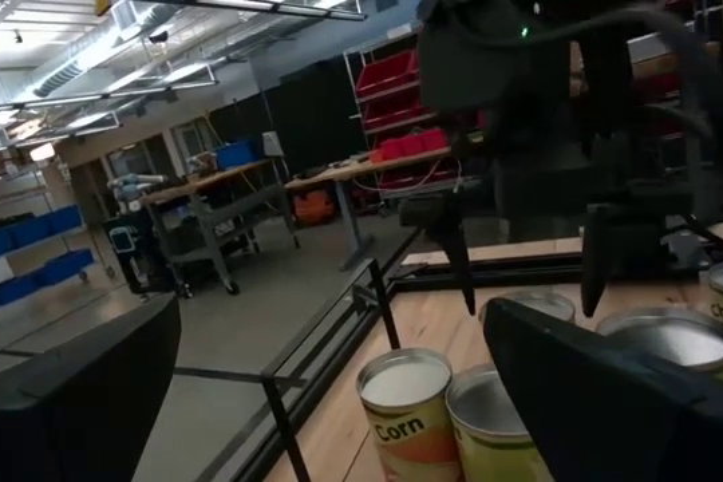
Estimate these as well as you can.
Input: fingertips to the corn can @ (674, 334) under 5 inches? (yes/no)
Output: no
